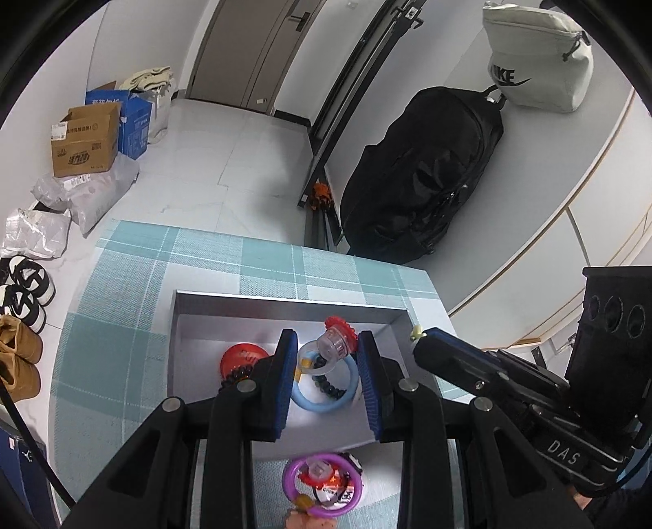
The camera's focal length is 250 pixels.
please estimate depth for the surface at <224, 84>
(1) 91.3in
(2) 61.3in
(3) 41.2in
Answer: (2) 61.3in
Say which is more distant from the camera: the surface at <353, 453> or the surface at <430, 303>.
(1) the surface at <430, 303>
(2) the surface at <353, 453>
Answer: (1) the surface at <430, 303>
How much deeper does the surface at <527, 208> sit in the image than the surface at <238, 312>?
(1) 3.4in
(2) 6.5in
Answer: (2) 6.5in
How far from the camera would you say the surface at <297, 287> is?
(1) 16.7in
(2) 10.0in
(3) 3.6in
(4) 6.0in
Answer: (2) 10.0in
